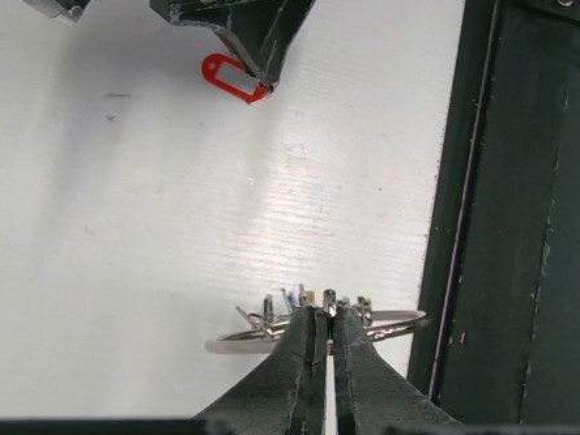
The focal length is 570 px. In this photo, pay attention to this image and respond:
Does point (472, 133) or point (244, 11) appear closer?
point (244, 11)

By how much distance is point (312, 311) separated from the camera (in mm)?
137

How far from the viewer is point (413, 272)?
39.5 centimetres

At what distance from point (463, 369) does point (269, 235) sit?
0.165m

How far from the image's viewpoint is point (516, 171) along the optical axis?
418 mm

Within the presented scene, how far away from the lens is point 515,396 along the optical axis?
38.5 centimetres

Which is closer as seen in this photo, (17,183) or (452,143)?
(17,183)

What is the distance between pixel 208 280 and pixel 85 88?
15.4 centimetres

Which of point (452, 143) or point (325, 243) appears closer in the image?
point (325, 243)

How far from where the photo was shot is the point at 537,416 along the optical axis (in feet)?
1.255

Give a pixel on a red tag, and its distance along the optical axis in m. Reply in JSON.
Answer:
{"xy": [226, 76], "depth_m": 0.410}

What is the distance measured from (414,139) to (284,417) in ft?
1.185

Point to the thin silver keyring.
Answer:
(402,318)

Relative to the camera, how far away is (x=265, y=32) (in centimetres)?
35.2

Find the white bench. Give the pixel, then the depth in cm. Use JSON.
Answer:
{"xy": [38, 234], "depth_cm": 37.9}

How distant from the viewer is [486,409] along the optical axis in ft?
1.252

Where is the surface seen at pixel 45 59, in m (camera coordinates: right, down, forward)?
(-0.164, -0.106, 0.402)

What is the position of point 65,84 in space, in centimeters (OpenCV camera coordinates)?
(-14.9, -8.9, 40.0)

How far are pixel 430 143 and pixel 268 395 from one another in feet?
1.166

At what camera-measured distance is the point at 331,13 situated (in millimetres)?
427
